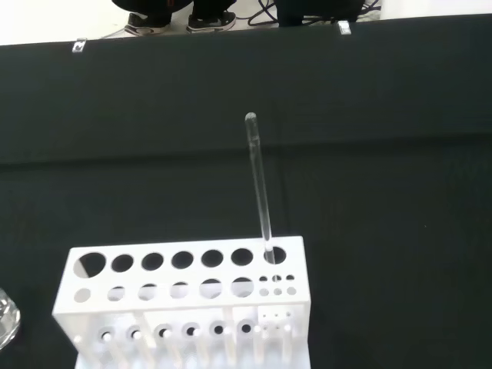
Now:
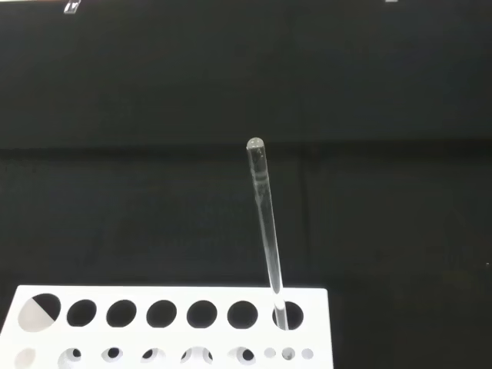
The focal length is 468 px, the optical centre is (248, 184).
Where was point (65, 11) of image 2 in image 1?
[73, 51]
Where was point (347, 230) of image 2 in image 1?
[317, 208]
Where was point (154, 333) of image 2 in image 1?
[178, 272]
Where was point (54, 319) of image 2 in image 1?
[100, 269]
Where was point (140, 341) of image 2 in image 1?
[168, 277]
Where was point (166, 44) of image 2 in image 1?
[161, 74]
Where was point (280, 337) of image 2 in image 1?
[270, 269]
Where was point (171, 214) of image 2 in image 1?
[176, 204]
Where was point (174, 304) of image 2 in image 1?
[190, 253]
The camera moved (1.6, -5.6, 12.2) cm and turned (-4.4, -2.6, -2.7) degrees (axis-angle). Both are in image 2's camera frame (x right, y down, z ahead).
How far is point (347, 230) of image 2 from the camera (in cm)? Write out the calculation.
Match in image 1: (317, 208)
Lens distortion: small
With the camera's turn undone = (317, 208) rotated by (4.4, 2.6, 2.7) degrees = (338, 176)
Disparity in y = 176 - 230 = -54 px
Pixels from centre = 176 - 184 = -8 px
Depth = (focal length · move down - pixels from centre · move ahead) / disparity = (468 · (-5.6) - (-8) · 12.2) / (-54) = (-2620.8 - (-97.6)) / (-54) = -2523.2 / (-54) = 46.7 cm
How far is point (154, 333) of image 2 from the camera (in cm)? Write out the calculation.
Match in image 1: (178, 272)
Lens distortion: small
With the camera's turn undone = (178, 272) rotated by (4.4, 2.6, 2.7) degrees = (197, 232)
Disparity in y = 232 - 333 = -101 px
Pixels from centre = 232 - 184 = 48 px
Depth = (focal length · move down - pixels from centre · move ahead) / disparity = (468 · (-5.6) - 48 · 12.2) / (-101) = (-2620.8 - 585.6) / (-101) = -3206.4 / (-101) = 31.7 cm
